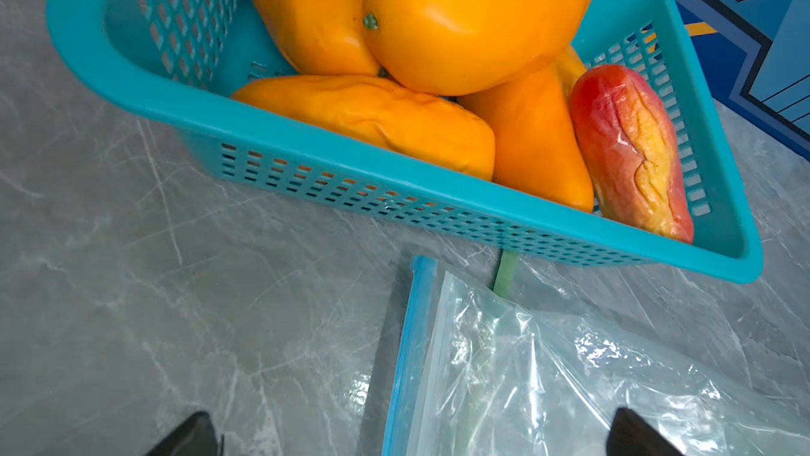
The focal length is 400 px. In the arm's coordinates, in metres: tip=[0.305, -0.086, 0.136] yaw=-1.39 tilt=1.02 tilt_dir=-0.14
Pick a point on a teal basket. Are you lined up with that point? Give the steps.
Teal basket: at (160, 37)
Spot straight below the gripper: (297, 428)
Error right in the image ≈ -0.088 m
Error up in the image ≈ 0.135 m
Image right, in the arm's axes = (cos(yaw), sin(yaw)) = (cos(-1.39), sin(-1.39)) = (0.180, -0.984)
Image up, in the arm's axes = (-sin(yaw), cos(yaw)) = (0.984, 0.180)
Move = error right · image right + error up · image up = -0.088 · (0.180, -0.984) + 0.135 · (0.984, 0.180) = (0.117, 0.111) m
New position = tip + move = (0.305, -0.086) + (0.117, 0.111) = (0.422, 0.025) m
Distance to move = √(0.117² + 0.111²) = 0.161 m
Lined up (within 0.02 m)? 0.161 ≥ 0.02, so no
